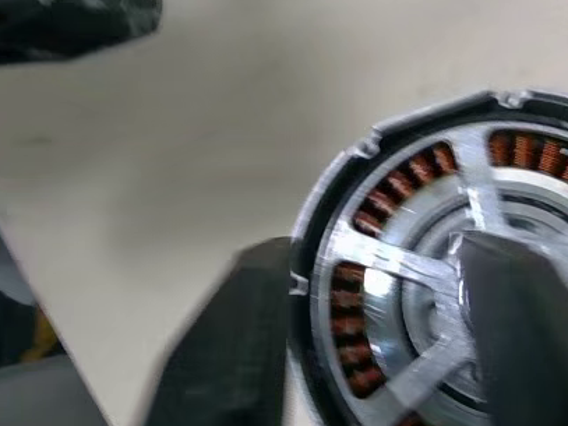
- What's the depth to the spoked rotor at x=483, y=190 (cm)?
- 9.9 cm
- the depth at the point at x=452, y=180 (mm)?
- 101 mm
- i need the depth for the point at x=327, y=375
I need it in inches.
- 4.0 in
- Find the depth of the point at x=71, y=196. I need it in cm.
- 16.0 cm
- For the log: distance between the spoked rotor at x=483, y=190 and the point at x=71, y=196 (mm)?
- 115 mm
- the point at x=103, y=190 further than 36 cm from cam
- No
